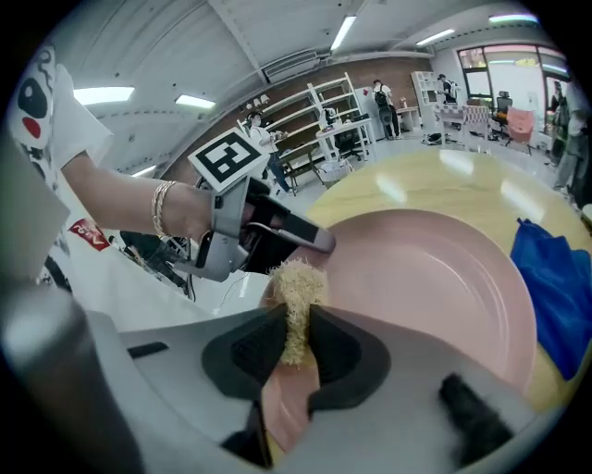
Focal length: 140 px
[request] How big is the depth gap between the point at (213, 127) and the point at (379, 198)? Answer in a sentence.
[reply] With the point at (379, 198) set to zero depth, the point at (213, 127) sits at 309.4 centimetres.
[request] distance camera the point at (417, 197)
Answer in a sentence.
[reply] Measured from the camera, the point at (417, 197) is 19.2 centimetres away.
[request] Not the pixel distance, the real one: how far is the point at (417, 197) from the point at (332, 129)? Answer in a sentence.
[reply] The actual distance between the point at (417, 197) and the point at (332, 129) is close to 227.9 centimetres.
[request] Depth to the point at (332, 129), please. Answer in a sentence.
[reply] From the lens, the point at (332, 129) is about 179.7 centimetres away.
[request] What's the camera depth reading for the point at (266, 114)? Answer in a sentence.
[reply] The point at (266, 114) sits 305.3 centimetres from the camera.
